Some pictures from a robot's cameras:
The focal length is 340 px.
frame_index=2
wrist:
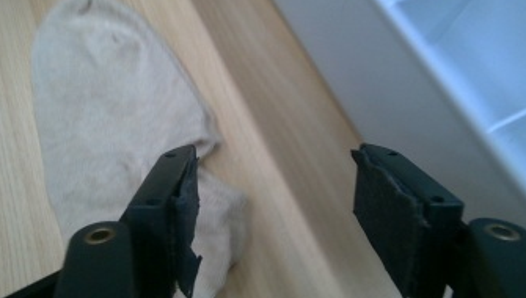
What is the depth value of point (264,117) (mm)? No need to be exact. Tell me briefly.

187 millimeters, roughly.

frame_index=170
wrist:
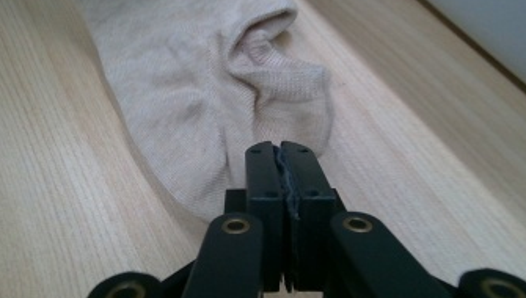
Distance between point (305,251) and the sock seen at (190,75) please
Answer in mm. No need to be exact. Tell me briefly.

Roughly 90 millimeters.

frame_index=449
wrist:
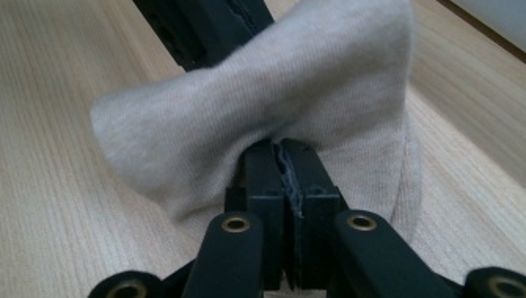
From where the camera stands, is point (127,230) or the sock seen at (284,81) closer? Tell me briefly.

The sock seen at (284,81) is closer.

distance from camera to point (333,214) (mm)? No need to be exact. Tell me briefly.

Roughly 66 millimeters from the viewpoint.

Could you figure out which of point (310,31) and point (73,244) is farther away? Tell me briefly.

Point (73,244) is further.

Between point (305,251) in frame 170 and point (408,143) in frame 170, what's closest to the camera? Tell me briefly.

The nearer one is point (305,251) in frame 170.

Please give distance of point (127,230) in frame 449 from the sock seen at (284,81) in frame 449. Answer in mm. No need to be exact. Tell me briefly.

Close to 78 millimeters.

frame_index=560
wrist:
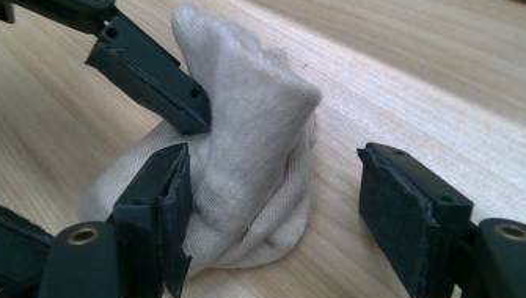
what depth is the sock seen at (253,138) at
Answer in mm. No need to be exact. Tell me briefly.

Depth: 72 millimeters.

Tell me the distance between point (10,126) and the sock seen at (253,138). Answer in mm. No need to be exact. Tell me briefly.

roughly 153 millimeters

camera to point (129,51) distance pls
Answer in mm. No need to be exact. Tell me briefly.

It's 90 millimeters away.

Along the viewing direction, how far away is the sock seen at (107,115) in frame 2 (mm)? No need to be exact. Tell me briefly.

Approximately 185 millimeters.

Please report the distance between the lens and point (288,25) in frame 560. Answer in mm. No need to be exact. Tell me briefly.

It's roughly 148 millimeters from the lens.

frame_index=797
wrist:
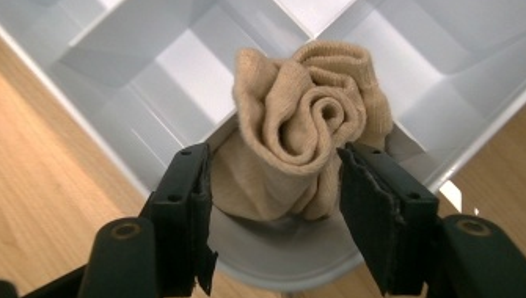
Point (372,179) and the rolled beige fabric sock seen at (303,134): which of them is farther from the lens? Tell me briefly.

The rolled beige fabric sock seen at (303,134) is farther.

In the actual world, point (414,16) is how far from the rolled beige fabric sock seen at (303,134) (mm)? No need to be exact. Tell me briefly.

Roughly 126 millimeters in a straight line.

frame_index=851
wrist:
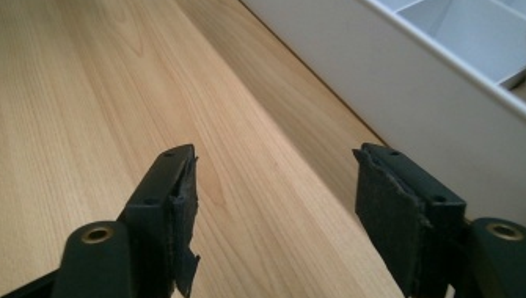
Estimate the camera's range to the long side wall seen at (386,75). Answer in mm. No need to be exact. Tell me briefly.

167 millimeters, roughly.

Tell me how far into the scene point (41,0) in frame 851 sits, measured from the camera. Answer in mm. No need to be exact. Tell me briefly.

Close to 300 millimeters.

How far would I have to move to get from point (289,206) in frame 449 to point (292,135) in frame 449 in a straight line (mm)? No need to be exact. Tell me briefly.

It's about 22 millimeters.

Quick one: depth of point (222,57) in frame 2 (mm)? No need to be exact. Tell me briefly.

It's 200 millimeters away.

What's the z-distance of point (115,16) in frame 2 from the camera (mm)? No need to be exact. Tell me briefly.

I'd estimate 210 millimeters.

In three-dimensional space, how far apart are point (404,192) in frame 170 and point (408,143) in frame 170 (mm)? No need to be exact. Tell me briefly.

approx 21 millimeters

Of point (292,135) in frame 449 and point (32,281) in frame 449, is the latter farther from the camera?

Yep

